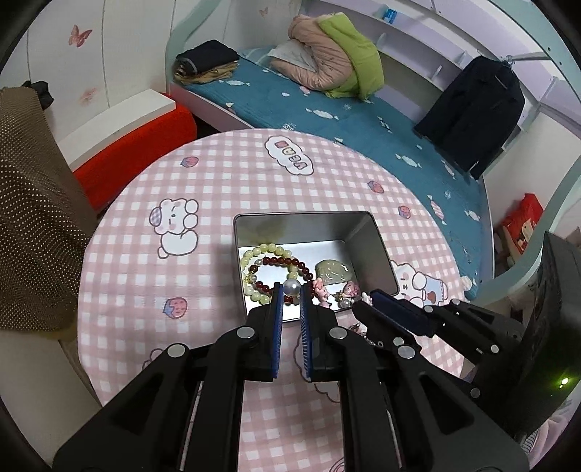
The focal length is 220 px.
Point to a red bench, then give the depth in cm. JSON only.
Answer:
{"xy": [138, 145], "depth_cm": 77.9}

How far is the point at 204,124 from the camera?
3.516 feet

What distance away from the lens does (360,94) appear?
115.2cm

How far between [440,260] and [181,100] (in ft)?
4.351

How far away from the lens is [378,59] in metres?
1.012

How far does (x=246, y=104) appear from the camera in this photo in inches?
34.16

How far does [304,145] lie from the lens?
360 millimetres

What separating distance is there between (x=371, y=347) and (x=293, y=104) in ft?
3.692

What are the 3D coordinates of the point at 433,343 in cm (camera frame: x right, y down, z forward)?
(20.0, 15.5, 23.8)

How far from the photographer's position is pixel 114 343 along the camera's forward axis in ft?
0.490

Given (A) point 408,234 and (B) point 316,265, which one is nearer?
(B) point 316,265

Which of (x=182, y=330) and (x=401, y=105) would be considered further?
(x=401, y=105)

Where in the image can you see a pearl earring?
(291, 286)

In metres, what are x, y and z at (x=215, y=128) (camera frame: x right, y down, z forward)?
(-0.374, -0.516, 0.968)

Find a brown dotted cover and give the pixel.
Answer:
(32, 225)

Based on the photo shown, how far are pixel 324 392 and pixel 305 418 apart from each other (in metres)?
0.034

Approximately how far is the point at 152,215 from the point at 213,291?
4.75 inches

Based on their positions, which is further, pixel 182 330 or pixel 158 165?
pixel 158 165

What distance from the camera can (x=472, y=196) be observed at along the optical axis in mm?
1051

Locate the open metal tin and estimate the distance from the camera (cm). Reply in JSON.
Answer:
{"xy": [305, 215], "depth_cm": 20.8}

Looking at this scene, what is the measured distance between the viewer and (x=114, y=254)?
194mm
